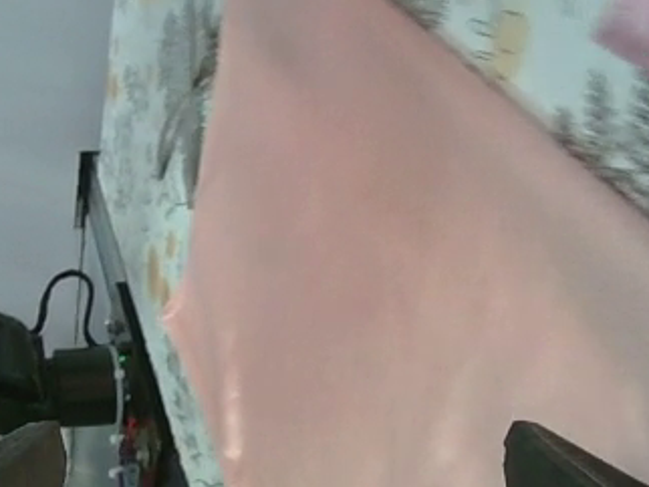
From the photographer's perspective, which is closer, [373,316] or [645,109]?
[645,109]

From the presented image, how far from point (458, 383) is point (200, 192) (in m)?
0.259

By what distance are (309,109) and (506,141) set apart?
12.6cm

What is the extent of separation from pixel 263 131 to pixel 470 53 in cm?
15.7

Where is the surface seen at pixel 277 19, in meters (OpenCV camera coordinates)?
(-0.021, -0.095, 0.350)

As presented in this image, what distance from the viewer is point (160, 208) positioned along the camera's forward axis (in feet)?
1.794

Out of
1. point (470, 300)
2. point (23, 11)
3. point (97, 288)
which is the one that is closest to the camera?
point (470, 300)

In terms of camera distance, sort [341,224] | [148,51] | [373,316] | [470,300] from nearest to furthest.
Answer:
[470,300] < [373,316] < [341,224] < [148,51]

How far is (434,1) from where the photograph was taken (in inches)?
9.39

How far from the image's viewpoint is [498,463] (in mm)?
201

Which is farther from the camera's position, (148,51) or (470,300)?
(148,51)

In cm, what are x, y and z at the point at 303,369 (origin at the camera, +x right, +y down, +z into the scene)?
(-0.9, 5.1, 31.4)

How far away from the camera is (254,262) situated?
0.367m

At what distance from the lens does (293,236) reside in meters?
0.328

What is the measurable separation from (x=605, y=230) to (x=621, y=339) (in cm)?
2.4

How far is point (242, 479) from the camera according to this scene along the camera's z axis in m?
0.374

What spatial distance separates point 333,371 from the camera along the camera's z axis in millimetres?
289

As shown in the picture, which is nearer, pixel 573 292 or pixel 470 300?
pixel 573 292

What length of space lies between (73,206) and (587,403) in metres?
0.766

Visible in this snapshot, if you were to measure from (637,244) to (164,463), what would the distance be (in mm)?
438

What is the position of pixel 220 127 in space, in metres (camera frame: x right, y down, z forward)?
(-0.054, -0.059, 0.418)

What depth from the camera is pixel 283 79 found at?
0.342m

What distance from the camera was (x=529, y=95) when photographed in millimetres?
198
